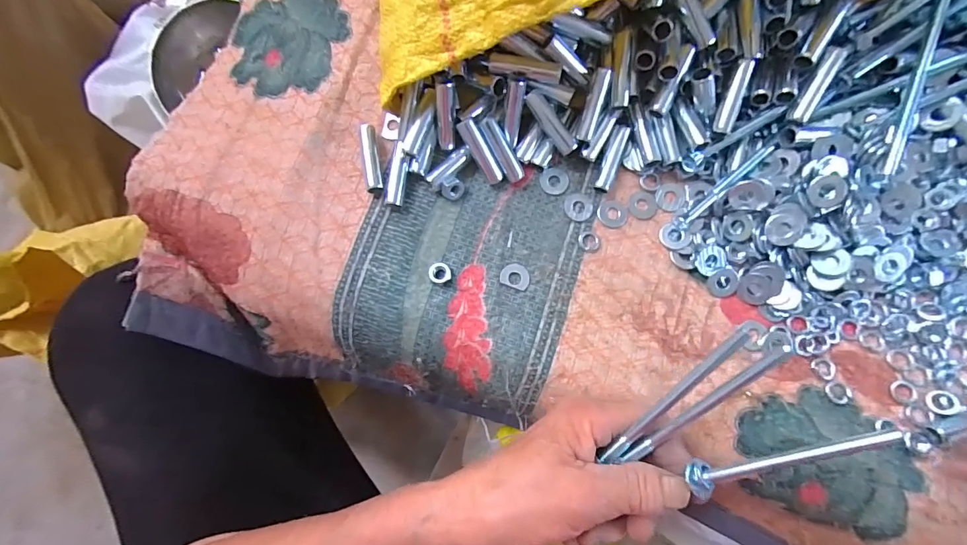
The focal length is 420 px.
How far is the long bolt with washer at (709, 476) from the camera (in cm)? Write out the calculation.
Endpoints: (683, 476), (901, 441)
Real size ≈ 10.1 cm
Size in the image = √((901 - 683)² + (476 - 441)²) = 221 px
Distance = focal length × real size / size in the image = 420 × 10.1 / 221 = 19.2 cm
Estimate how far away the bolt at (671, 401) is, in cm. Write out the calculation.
Endpoints: (599, 462), (757, 323)
Real size ≈ 10.3 cm
Size in the image = √((757 - 599)² + (462 - 323)²) = 210 px
Distance = focal length × real size / size in the image = 420 × 10.3 / 210 = 20.6 cm
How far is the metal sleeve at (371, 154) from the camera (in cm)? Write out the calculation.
Endpoints: (365, 123), (376, 192)
Real size ≈ 4.4 cm
Size in the image = √((376 - 365)² + (192 - 123)²) = 70 px
Distance = focal length × real size / size in the image = 420 × 4.4 / 70 = 26.4 cm
